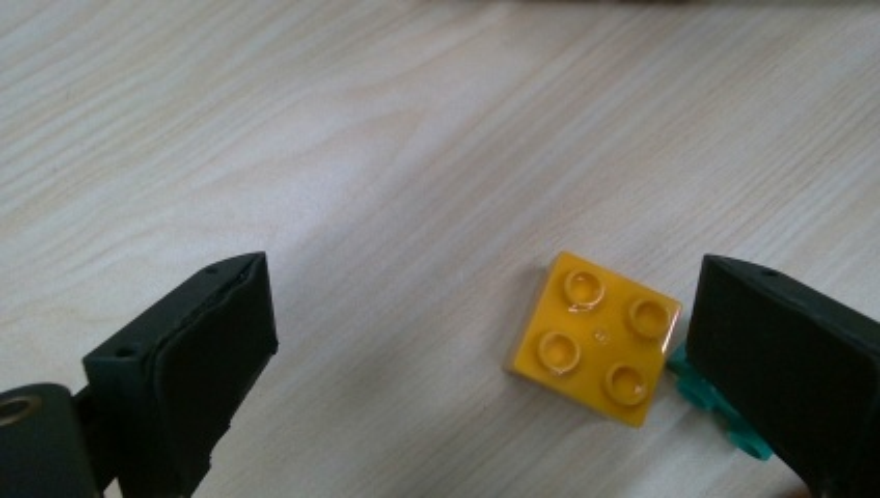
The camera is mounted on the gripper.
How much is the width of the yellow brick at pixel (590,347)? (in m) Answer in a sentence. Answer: Width-wise, the yellow brick at pixel (590,347) comes in at 0.03 m.
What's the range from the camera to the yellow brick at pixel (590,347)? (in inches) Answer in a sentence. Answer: Measured from the camera, the yellow brick at pixel (590,347) is 4 in away.
